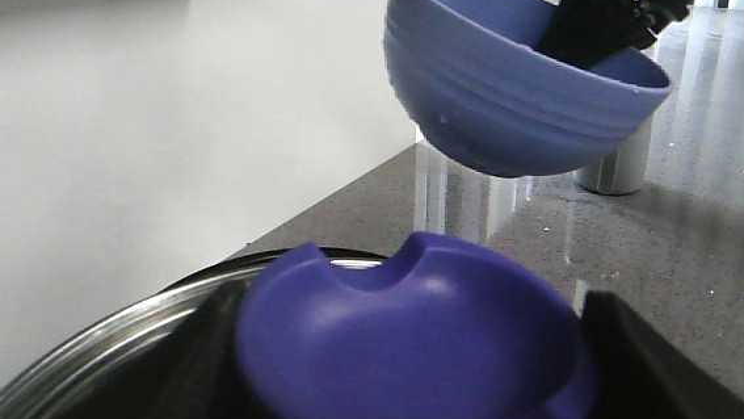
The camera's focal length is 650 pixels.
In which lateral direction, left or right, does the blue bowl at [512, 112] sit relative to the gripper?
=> right
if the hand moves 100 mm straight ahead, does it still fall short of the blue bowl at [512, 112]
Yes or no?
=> yes
